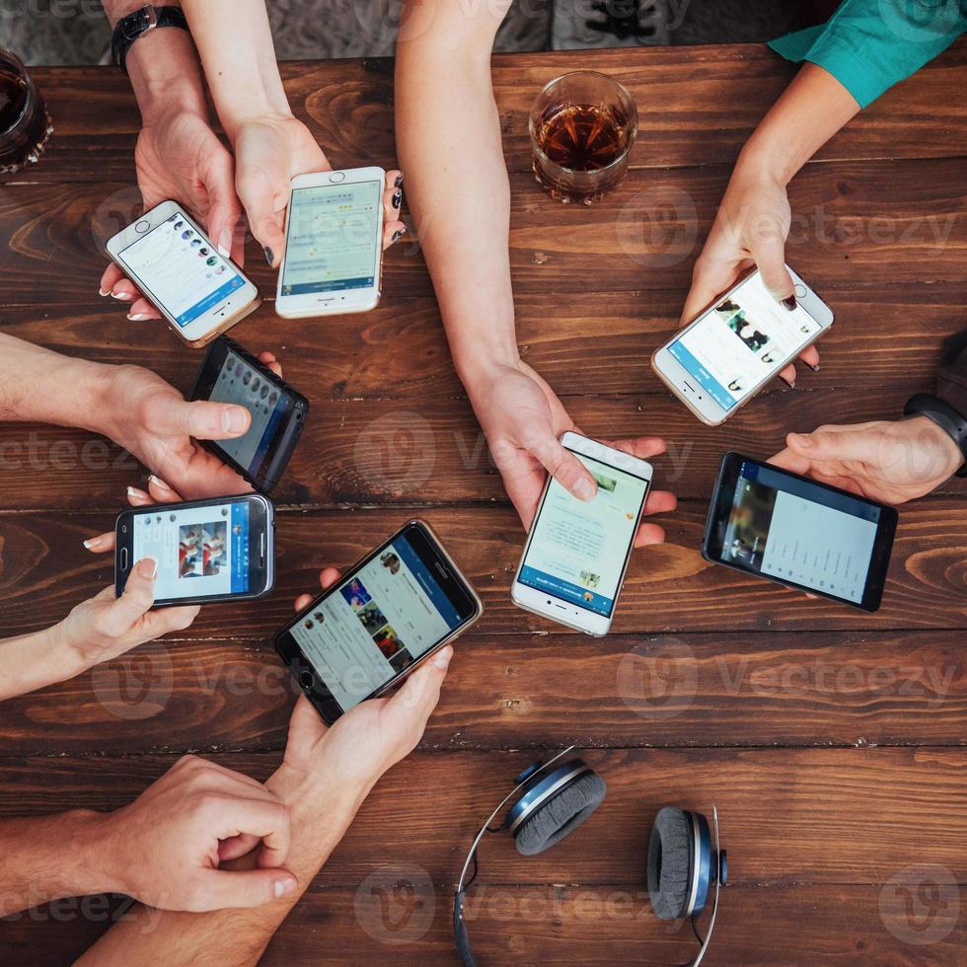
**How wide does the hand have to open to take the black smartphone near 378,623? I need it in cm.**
8.6 cm

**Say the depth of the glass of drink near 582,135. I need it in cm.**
98.7 cm

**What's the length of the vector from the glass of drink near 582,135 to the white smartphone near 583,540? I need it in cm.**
33.0 cm

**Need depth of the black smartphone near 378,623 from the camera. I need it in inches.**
36.2 in

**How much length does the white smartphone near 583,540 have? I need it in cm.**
13.7 cm

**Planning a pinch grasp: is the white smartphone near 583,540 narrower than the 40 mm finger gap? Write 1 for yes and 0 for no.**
0

